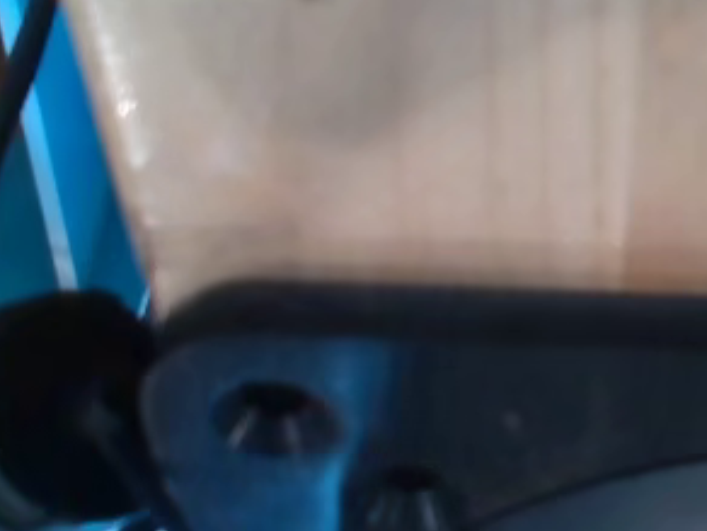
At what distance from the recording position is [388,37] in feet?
0.366

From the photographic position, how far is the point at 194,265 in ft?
0.436

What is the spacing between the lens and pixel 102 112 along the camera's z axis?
0.396ft

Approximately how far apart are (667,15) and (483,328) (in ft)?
0.111

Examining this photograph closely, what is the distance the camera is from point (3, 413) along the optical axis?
146 mm

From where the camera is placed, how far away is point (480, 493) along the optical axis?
143 mm

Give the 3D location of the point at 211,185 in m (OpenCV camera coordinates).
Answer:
(-0.012, -0.007, 0.125)

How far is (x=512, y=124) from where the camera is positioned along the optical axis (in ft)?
0.382

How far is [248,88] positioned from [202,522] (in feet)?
0.182

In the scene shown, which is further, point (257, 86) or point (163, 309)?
point (163, 309)

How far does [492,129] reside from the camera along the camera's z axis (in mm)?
117

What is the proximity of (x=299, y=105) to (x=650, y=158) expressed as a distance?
0.028 m

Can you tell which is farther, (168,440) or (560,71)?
(168,440)

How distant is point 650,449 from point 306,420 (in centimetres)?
3.2

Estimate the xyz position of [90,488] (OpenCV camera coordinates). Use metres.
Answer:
(-0.026, 0.022, 0.148)

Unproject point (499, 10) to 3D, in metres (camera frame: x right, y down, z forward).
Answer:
(0.011, -0.019, 0.109)

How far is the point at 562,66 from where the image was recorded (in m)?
0.112

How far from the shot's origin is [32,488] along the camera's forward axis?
0.477 ft

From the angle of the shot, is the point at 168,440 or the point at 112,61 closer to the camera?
the point at 112,61

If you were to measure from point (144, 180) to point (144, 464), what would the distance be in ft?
0.118
